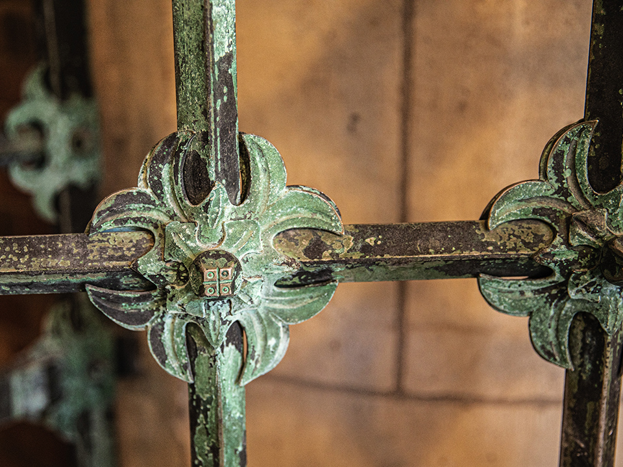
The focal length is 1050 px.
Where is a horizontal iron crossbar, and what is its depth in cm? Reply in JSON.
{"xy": [121, 255], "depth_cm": 41.6}
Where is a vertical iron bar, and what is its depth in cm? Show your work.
Location: (216, 401)
Endpoints: (201, 329), (219, 466)
Size in the image = sqrt((219 - 201)^2 + (466 - 329)^2) = 138 px
Physical size ≈ 5.6 cm
Distance from the camera = focal length * physical size / size in the image = 1050 * 5.6 / 138 = 42.6 cm
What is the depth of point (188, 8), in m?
0.397
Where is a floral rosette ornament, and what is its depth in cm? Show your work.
Location: (214, 256)
Endpoints: (192, 381), (195, 133)
Size in the image = sqrt((195 - 192)^2 + (381 - 133)^2) = 248 px
Physical size ≈ 9.7 cm
Distance from the camera = focal length * physical size / size in the image = 1050 * 9.7 / 248 = 41.1 cm
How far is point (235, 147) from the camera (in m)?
0.407
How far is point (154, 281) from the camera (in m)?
0.416
